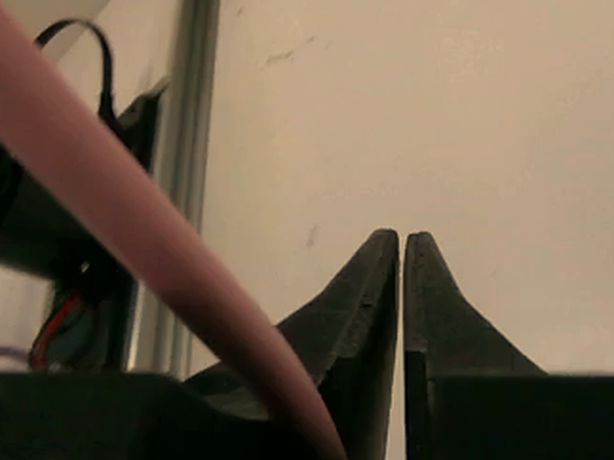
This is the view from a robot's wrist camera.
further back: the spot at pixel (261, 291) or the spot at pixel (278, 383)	the spot at pixel (261, 291)
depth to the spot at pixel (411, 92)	29.0 centimeters
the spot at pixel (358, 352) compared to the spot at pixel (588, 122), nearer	the spot at pixel (358, 352)
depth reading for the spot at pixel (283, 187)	34.0 centimeters
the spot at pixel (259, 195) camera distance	35.6 centimeters
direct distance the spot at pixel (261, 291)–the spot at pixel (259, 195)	5.4 centimeters
